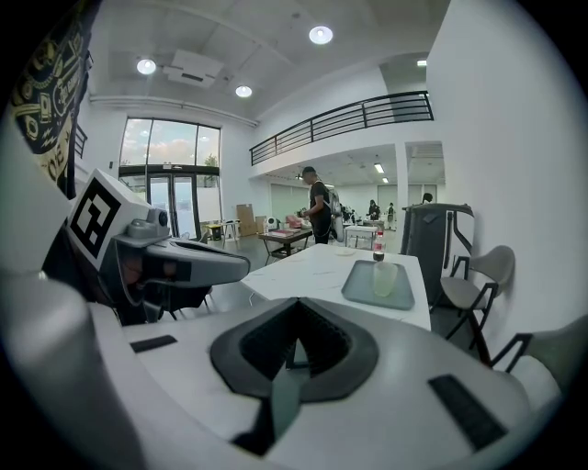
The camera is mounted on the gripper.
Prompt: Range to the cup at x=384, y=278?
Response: 39.4 cm

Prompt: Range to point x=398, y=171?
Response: 229.4 cm

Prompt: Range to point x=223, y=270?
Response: 12.7 cm

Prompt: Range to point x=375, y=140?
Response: 244.9 cm

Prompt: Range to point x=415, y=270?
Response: 52.8 cm

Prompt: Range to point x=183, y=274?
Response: 10.1 cm

